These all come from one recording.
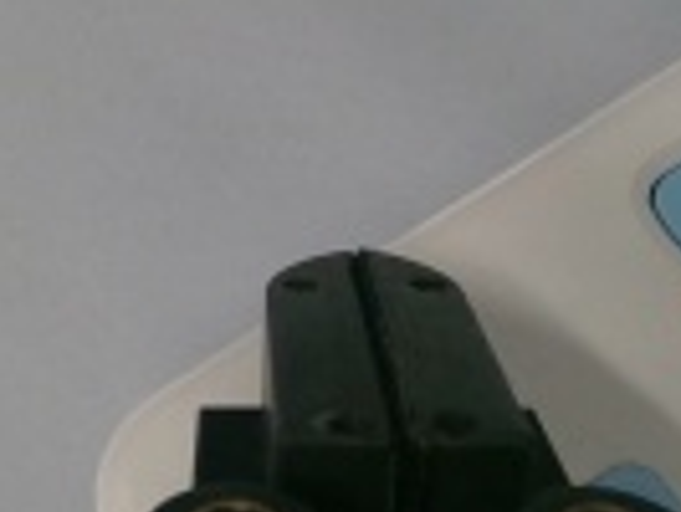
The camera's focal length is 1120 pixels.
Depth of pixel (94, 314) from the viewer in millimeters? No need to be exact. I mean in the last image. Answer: around 147 millimetres
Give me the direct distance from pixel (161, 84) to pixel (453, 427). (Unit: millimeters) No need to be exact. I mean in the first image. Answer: around 95 millimetres
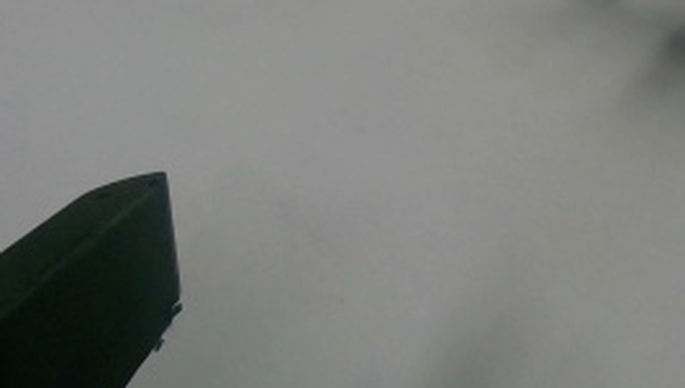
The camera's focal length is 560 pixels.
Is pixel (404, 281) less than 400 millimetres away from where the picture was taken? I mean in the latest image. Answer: yep
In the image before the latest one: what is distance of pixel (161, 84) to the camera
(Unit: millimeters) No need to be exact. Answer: around 158 millimetres
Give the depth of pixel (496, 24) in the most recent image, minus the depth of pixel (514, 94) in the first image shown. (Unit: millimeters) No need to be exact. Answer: 148 millimetres
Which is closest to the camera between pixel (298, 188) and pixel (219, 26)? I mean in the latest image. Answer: pixel (298, 188)
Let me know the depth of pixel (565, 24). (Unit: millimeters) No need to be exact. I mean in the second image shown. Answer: around 316 millimetres
